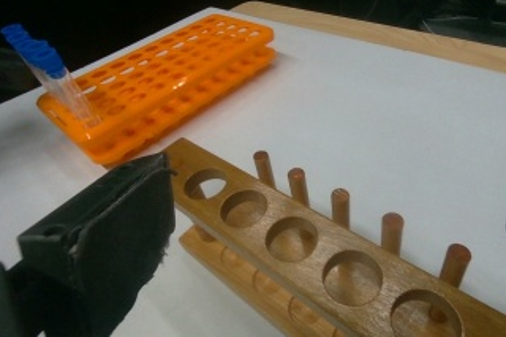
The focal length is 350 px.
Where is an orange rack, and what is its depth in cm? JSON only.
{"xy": [163, 81], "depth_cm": 35.1}
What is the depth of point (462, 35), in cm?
175.4
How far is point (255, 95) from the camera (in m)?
0.396
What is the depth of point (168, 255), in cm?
25.0
